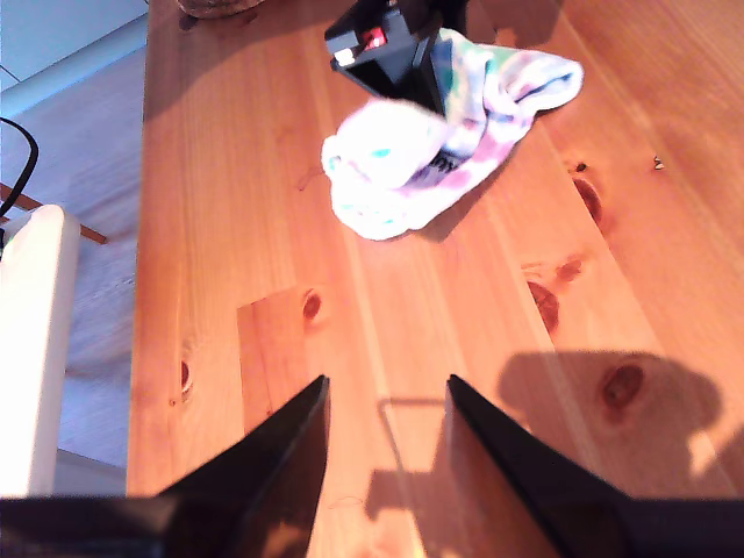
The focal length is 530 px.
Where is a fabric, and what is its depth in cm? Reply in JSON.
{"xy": [399, 162], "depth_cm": 29.1}
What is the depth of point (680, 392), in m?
0.249
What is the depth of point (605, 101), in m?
0.335
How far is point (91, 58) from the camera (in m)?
2.048
